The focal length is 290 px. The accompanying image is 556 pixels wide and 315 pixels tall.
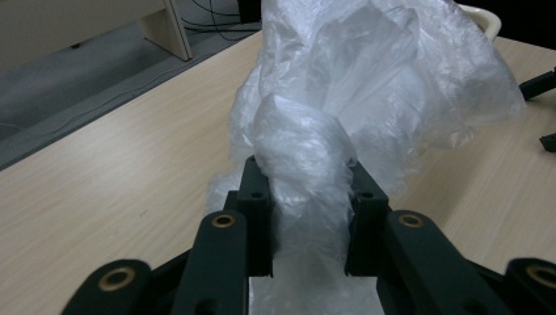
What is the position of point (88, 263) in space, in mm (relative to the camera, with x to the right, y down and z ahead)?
(-188, 105, 280)

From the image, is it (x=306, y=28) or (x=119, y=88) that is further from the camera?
(x=119, y=88)

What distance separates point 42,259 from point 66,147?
0.168 metres

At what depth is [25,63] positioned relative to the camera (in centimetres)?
122.9

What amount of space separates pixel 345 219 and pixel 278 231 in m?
0.019

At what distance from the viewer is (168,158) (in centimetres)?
36.6

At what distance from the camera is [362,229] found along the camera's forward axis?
7.7 cm

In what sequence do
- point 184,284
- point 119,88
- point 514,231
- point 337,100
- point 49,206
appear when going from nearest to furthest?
1. point 184,284
2. point 337,100
3. point 514,231
4. point 49,206
5. point 119,88

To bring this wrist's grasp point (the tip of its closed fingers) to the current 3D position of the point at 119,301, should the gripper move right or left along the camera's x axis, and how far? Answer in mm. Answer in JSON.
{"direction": "left", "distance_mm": 38}

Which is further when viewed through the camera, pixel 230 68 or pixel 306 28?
pixel 230 68

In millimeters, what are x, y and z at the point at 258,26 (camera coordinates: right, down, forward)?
(-130, -886, 1921)

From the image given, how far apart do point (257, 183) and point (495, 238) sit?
0.292 meters

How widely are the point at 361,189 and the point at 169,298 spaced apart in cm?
5.5

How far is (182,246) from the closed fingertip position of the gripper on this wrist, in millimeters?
218

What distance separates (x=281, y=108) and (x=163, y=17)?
1852 mm

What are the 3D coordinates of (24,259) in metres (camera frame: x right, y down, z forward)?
(-0.258, 0.103, 0.288)

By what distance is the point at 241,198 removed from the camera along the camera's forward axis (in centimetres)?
7.6

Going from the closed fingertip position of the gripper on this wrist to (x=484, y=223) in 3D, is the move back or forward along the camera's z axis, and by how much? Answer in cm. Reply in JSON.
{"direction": "forward", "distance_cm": 16.7}

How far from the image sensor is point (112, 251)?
0.941ft

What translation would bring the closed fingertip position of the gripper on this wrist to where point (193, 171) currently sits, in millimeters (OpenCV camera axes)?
(-113, 9, 235)

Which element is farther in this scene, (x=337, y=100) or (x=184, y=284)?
(x=337, y=100)

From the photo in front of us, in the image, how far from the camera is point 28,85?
1700mm

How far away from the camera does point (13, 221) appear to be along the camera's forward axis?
0.319 meters

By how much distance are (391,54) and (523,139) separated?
0.349 m

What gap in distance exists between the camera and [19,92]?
1658 mm

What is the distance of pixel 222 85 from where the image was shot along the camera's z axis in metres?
0.463

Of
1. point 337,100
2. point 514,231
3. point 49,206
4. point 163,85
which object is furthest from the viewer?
point 163,85
